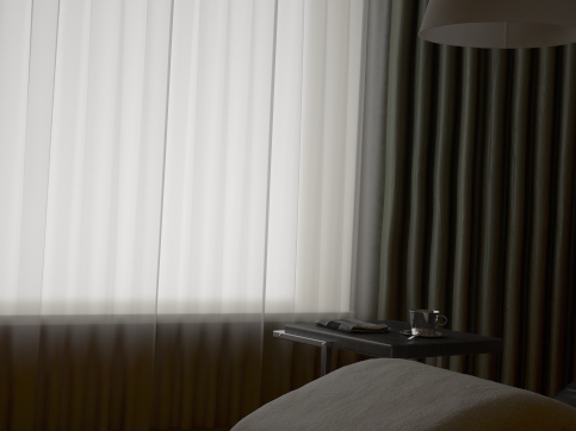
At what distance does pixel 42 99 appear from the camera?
3.71m

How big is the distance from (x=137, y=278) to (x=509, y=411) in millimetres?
1828

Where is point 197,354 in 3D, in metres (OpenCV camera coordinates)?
(-0.35, 0.54, 4.07)

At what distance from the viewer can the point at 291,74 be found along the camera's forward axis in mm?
4247

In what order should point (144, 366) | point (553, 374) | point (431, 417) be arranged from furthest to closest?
point (553, 374) > point (144, 366) > point (431, 417)

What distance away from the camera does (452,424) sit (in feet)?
7.77

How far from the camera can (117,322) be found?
3920 millimetres

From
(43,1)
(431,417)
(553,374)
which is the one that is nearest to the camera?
(431,417)

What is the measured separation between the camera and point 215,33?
160 inches

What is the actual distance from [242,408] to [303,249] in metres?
0.69

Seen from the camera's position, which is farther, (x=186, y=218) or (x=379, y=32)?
(x=379, y=32)

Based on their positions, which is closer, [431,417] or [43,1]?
[431,417]

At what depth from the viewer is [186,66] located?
400 cm

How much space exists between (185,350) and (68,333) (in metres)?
0.47

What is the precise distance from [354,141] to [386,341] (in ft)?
4.47

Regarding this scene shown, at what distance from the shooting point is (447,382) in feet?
8.54

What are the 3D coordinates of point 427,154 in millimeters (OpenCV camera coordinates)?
(566, -251, 4335)

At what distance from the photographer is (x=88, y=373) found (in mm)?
3864

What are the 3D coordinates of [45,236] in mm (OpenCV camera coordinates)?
(-880, 76, 3783)

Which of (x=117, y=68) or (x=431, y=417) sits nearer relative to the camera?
(x=431, y=417)

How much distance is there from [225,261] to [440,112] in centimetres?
106

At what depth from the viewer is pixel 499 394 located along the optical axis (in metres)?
2.47

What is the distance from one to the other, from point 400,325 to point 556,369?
88 cm
